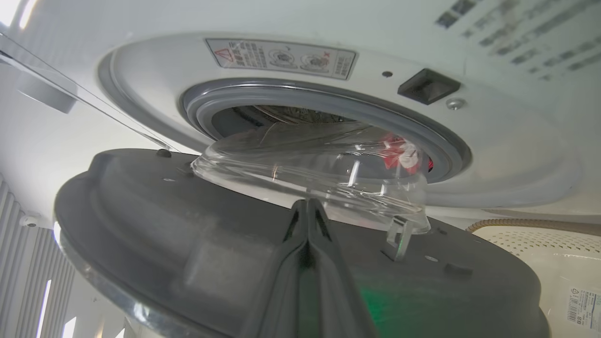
the depth at the surface at [549, 261]?
A) 8.5 in
B) 13.7 in
Answer: B
